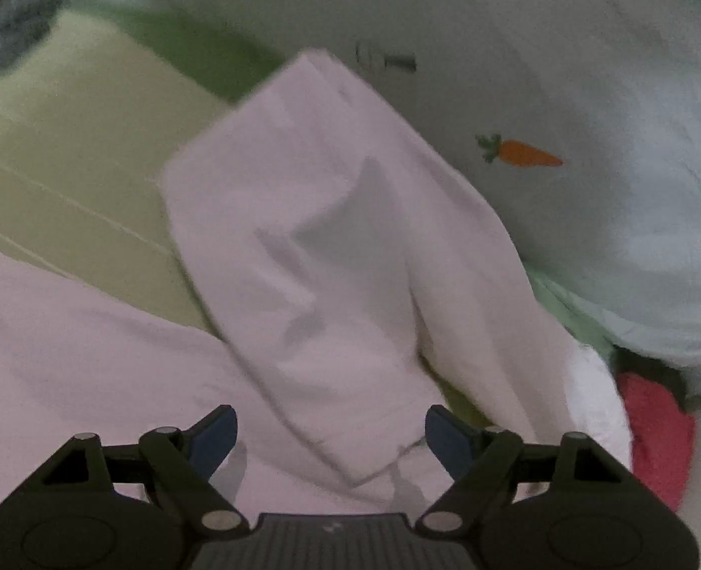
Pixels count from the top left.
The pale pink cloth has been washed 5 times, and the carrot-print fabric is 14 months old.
Which is farther away in this picture, the surface at 182,80 or the spot at 45,159? the surface at 182,80
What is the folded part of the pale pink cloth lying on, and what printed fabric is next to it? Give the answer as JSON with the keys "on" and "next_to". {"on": "green surface with pale lines", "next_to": "light grey fabric with a carrot print"}
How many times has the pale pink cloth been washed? 5 times
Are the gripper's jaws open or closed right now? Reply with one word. Open
In terms of distance from the camera, by what margin does the surface at 247,310 exceed the surface at 289,539? I need it in mm. 142 millimeters
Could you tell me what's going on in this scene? A dark two-jawed gripper is positioned over a pale pink cloth that is partly folded over itself. The cloth lies on a green surface with thin pale lines. Beside it are a light grey fabric with a carrot print and something red at the right edge.
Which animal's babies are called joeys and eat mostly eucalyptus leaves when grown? The koala
